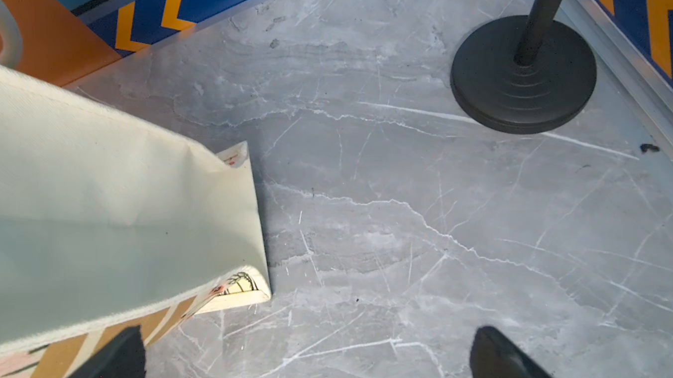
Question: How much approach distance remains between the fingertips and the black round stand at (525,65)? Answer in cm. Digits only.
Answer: 23.3

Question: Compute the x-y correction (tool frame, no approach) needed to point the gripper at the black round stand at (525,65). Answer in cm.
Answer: right 18.7; up 2.4

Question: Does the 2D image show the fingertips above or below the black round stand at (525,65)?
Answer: below

